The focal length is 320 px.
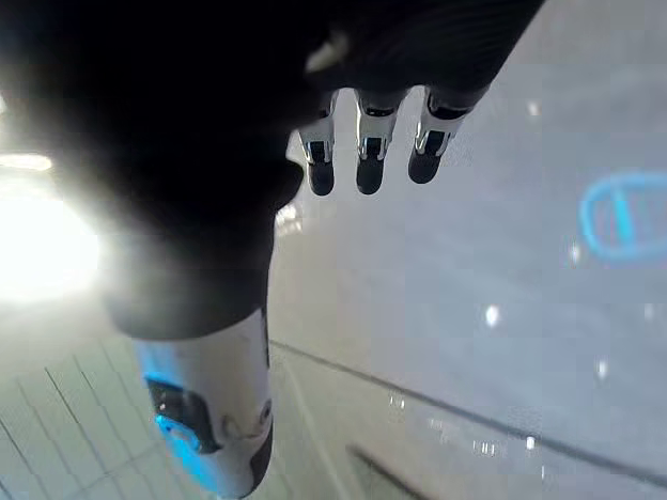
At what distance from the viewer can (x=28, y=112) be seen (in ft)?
0.13

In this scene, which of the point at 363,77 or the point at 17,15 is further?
the point at 363,77

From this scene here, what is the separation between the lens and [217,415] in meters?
0.06

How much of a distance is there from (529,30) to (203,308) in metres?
0.20

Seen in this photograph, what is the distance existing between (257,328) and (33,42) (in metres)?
0.06

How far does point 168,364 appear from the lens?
5.7 cm

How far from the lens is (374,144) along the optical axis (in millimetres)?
155

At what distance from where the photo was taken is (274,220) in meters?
0.06

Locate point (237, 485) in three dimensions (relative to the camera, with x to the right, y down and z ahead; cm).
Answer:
(-2.2, 5.5, 7.3)

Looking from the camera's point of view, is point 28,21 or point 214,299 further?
point 214,299

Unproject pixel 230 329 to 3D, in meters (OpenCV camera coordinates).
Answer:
(-0.020, 0.015, 0.060)

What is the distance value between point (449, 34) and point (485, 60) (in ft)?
0.05

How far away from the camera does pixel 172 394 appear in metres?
0.06

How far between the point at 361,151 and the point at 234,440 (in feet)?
0.45

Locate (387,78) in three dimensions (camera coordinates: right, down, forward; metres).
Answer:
(0.010, -0.033, 0.063)

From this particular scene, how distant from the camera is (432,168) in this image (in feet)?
0.55

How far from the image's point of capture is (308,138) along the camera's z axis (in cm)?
14.3

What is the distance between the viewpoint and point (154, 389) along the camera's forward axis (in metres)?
0.06

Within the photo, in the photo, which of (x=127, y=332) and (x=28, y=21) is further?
(x=127, y=332)
